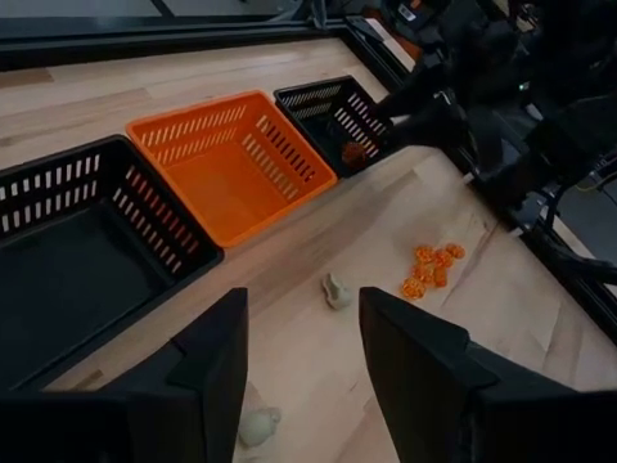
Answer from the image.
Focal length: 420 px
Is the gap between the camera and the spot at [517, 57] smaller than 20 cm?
no
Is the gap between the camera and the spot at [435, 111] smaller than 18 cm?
no
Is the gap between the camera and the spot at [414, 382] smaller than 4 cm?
no
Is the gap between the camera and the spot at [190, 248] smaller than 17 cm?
no
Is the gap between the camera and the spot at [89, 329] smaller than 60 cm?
yes
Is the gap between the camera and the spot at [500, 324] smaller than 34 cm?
no
